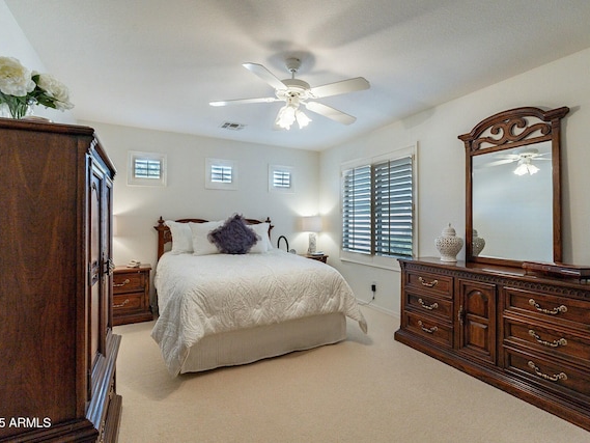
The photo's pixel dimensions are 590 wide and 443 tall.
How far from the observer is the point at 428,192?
3648 millimetres

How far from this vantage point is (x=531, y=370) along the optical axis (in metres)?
2.18

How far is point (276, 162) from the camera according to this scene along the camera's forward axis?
5534mm

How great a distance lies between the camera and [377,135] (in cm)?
445

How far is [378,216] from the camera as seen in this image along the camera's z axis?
442cm

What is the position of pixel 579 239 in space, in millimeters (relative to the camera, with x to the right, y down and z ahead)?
(2235, 137, 2338)

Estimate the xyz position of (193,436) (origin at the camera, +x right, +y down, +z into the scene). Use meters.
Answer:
(-0.60, 1.28, 1.88)

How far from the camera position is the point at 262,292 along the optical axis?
9.10 feet

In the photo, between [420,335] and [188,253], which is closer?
[420,335]

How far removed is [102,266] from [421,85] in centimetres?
304

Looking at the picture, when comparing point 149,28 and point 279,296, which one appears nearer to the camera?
point 149,28

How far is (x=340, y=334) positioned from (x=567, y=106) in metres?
2.87

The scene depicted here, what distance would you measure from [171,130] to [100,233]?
368cm

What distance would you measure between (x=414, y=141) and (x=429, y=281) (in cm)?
181

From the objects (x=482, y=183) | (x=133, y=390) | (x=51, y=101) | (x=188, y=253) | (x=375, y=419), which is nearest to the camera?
(x=51, y=101)

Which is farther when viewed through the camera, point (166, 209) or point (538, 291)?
point (166, 209)

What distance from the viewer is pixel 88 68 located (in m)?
2.81

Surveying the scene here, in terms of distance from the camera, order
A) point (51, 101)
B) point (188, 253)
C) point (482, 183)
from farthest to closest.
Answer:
point (188, 253) > point (482, 183) > point (51, 101)

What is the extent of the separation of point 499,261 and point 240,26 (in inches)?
116

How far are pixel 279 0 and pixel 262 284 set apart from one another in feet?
6.97

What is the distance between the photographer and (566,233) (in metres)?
2.41

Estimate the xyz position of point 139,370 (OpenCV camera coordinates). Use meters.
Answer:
(-1.33, 1.28, 2.72)

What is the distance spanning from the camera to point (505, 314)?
234 cm
